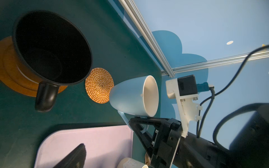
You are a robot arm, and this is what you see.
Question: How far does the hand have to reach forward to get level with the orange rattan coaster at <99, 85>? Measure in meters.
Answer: 0.209

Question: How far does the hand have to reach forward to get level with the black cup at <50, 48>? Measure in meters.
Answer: 0.138

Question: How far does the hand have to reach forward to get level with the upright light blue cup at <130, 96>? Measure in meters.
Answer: 0.099

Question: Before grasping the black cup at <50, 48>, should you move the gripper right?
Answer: No.

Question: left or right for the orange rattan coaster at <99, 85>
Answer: left

